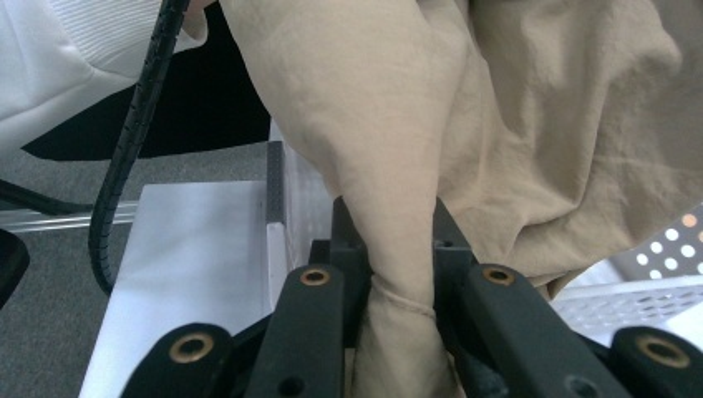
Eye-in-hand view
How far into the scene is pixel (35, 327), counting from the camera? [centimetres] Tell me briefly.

Roughly 89.6 centimeters from the viewpoint.

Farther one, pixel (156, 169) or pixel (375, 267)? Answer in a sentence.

My answer is pixel (156, 169).

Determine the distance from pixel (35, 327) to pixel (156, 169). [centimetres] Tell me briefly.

Roughly 57.0 centimeters in a straight line.

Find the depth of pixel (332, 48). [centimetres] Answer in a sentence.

Pixel (332, 48) sits about 8.7 centimeters away.

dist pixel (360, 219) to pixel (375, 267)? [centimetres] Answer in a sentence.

They're about 1.1 centimeters apart.

